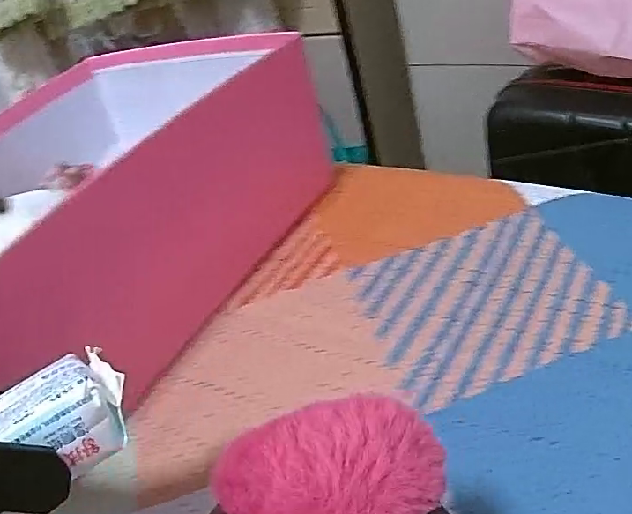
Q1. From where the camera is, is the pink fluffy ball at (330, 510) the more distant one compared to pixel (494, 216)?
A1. No

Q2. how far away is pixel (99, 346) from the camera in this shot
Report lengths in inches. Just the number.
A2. 11.1

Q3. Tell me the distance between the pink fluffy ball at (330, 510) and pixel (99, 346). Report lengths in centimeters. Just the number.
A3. 18.4

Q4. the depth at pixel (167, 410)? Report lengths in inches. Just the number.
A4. 11.7

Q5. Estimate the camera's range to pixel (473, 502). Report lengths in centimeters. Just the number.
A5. 22.3

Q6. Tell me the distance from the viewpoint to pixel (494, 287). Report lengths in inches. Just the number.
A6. 12.6

